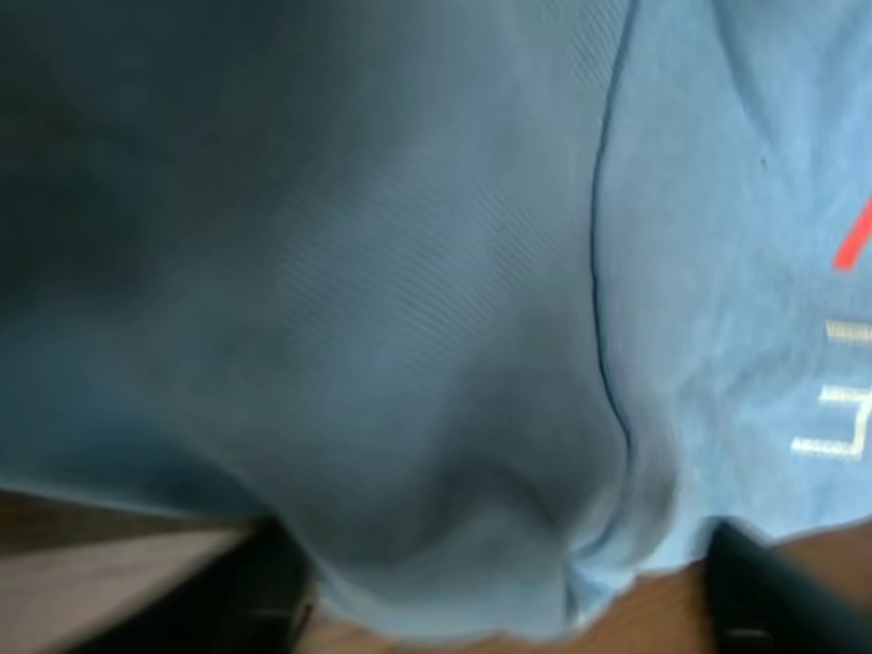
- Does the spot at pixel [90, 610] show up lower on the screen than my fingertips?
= yes
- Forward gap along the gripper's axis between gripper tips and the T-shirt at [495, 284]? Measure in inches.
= 0.3
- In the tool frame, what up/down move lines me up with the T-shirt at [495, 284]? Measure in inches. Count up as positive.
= 1.6
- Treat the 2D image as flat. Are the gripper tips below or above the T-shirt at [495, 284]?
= below
